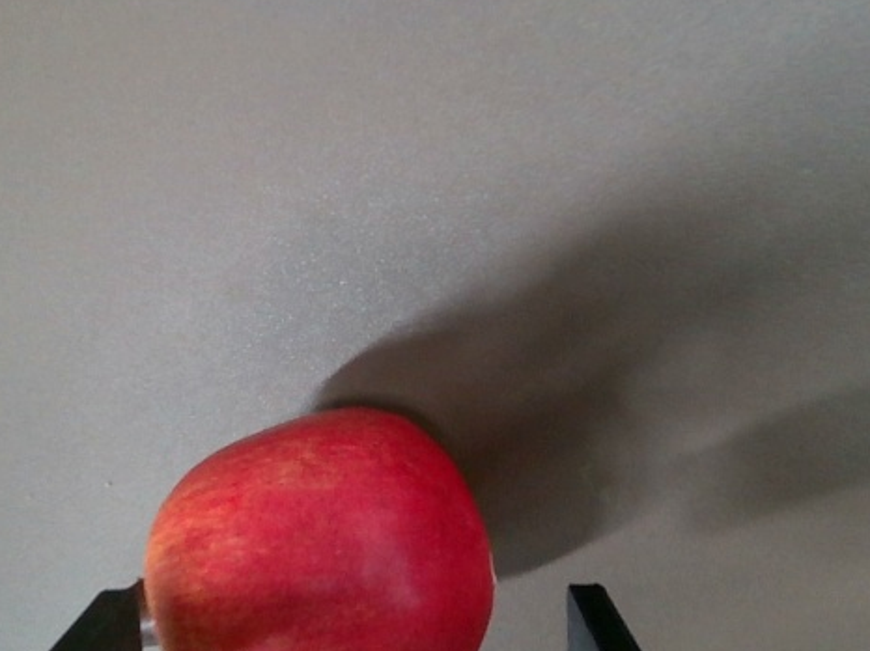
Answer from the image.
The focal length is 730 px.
Taken left-right from the claw, the apple located at (320, 584) is located 0.5 cm left.
In the gripper's frame, the apple located at (320, 584) sits relative to its pointing line, up or down, at 1.5 cm up.
